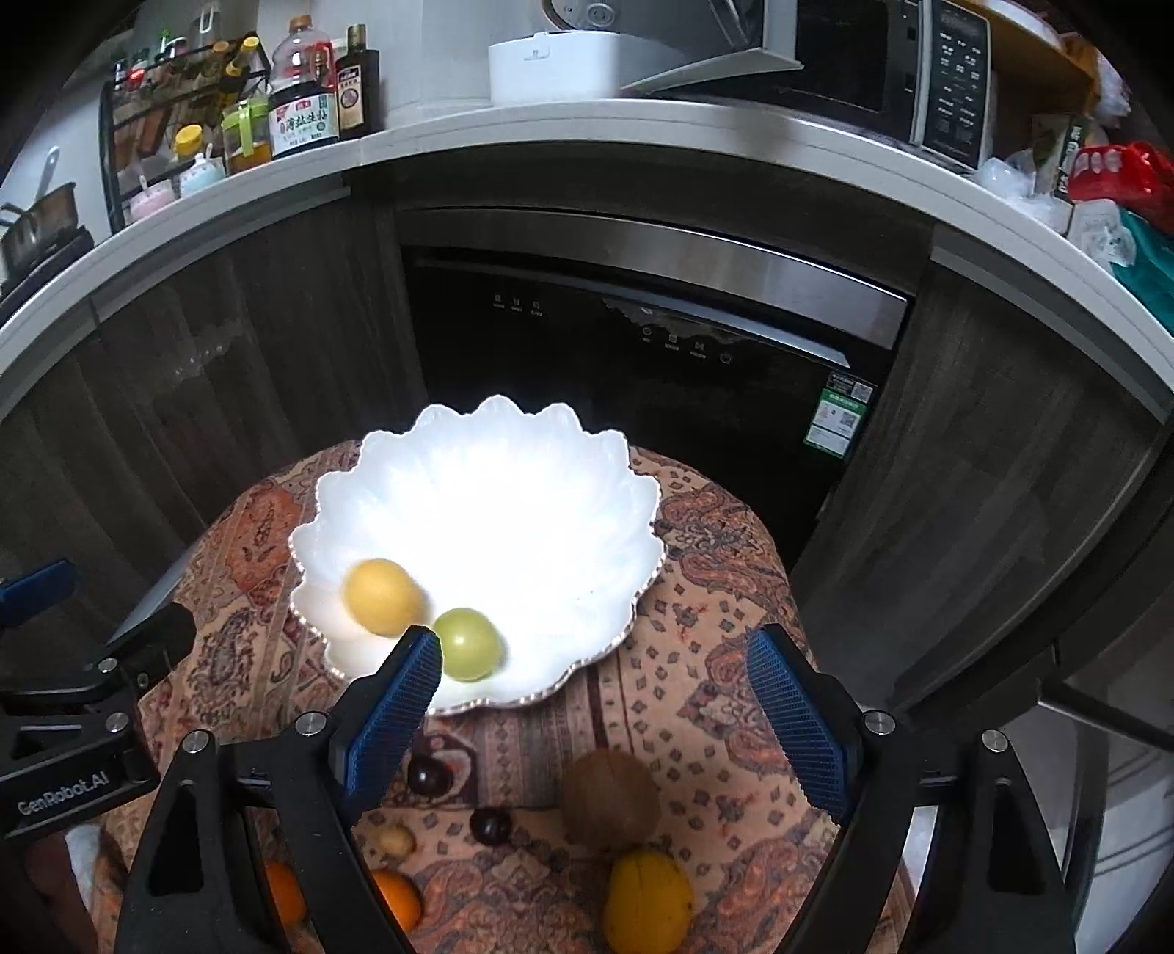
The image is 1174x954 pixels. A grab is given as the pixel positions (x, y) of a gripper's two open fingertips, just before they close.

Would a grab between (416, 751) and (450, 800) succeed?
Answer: Yes

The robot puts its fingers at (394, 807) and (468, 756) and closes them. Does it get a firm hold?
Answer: No

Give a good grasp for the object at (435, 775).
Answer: [[409, 749], [450, 807]]

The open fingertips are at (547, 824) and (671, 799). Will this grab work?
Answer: Yes

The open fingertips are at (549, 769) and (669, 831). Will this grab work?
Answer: Yes

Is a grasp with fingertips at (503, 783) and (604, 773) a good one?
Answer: No

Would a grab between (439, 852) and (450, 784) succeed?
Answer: No

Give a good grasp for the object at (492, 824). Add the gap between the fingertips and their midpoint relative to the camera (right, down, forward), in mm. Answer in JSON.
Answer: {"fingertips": [[488, 862], [497, 793]], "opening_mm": 49, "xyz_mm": [-62, 200, 223]}

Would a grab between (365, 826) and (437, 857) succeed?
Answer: Yes

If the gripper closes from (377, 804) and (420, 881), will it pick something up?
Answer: Yes

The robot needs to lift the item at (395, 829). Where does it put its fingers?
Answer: [[367, 860], [432, 818]]

